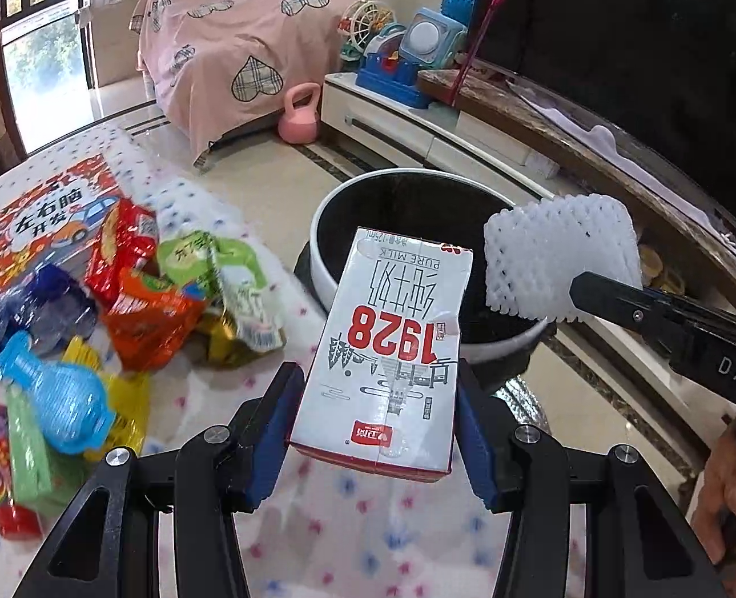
the desk at <329, 560> z distance from camera: 14.1 centimetres
the surface at <311, 175> distance from viewpoint: 123.1 centimetres
camera depth of the surface at <197, 257>: 22.8 centimetres
direct distance the desk at <329, 560>–the surface at <507, 368>: 16.1 centimetres
